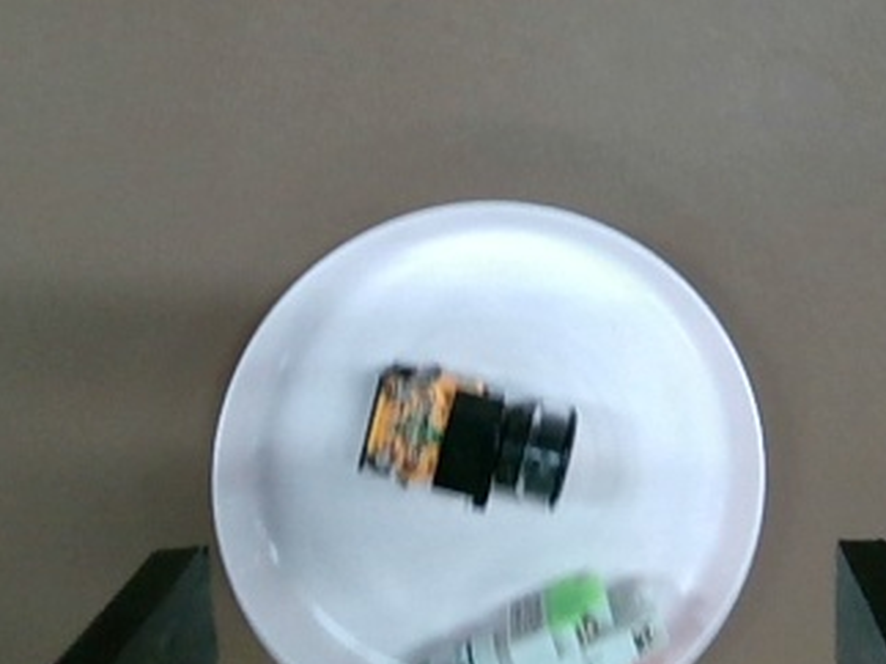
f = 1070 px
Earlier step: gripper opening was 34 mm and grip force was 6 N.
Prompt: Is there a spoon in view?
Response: No, there is no spoon in view.

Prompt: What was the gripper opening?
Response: 34 mm

Prompt: Is the point seen at (464, 440) leftward or rightward of the gripper? Tell me briefly.
Response: Left, I think.

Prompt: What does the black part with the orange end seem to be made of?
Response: It seems to be made of black plastic with some metal parts.

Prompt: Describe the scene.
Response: A round white plate sits on a plain brownish surface. On it are a small black part with an orange, electronic-looking end and, near the bottom edge, a blurry white item with a green band and printed labels. Dark gripper fingers show at the lower left and right corners.

